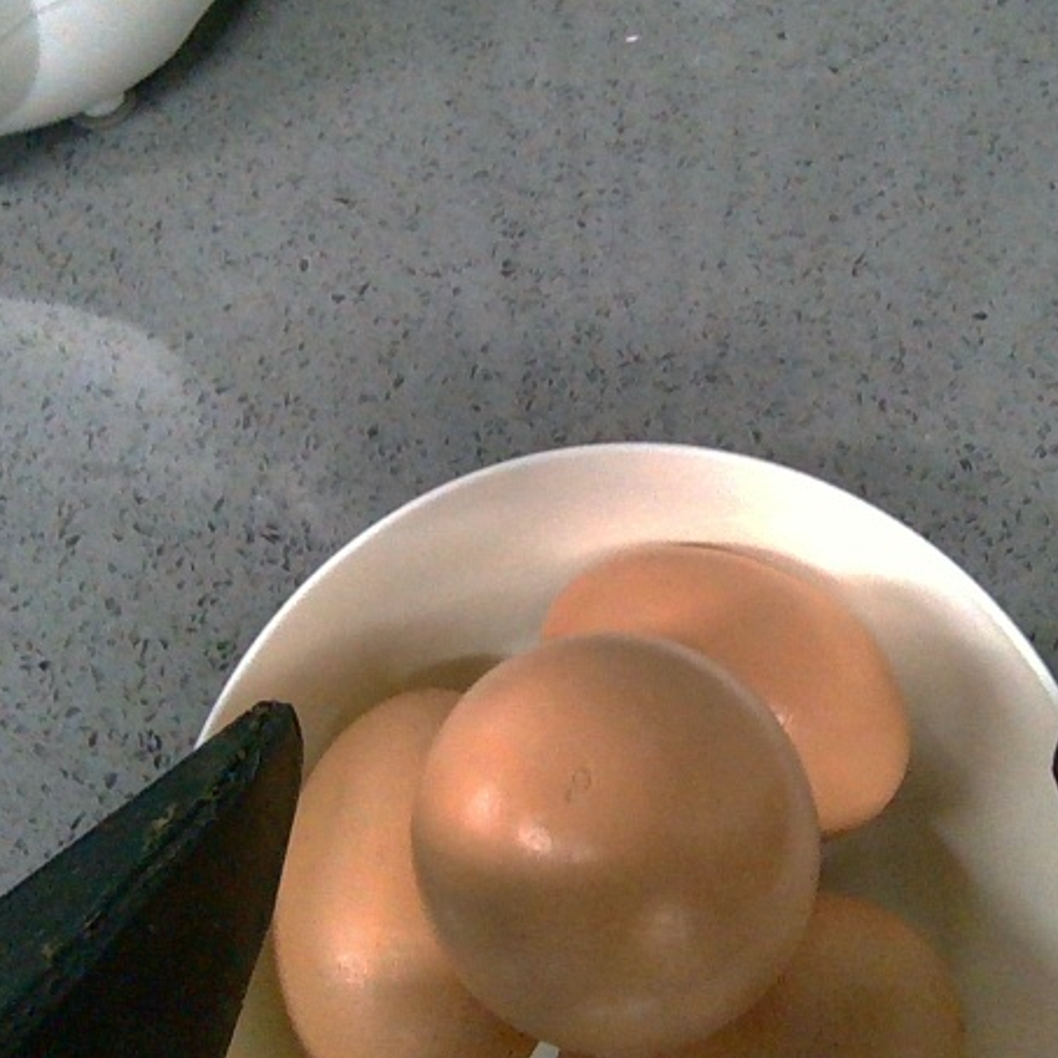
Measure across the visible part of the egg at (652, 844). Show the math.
True size ~ 4.0 cm
Edges: (414, 844), (818, 844)
Apparent size = 818 - 414 = 404 px
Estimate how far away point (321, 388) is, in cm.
20.7
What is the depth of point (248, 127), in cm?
25.1
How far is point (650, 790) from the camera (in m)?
0.082
